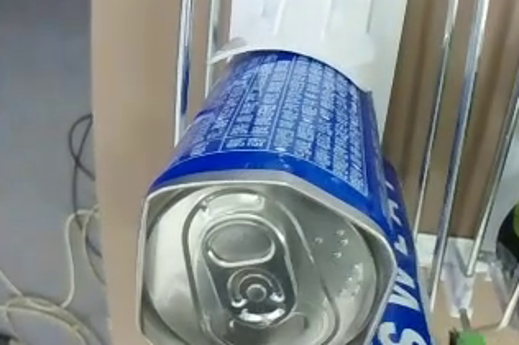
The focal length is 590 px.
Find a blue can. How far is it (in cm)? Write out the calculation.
Position in the image: (268, 266)
Endpoints: (155, 182), (395, 262)
Size in the image = sqrt((395 - 155)**2 + (262 - 182)**2) = 253 px
True size ~ 4.5 cm
Distance = focal length * true size / size in the image = 590 * 4.5 / 253 = 10.5 cm
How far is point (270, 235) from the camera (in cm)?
10.3
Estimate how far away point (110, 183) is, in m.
0.259
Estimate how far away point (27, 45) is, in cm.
114.2
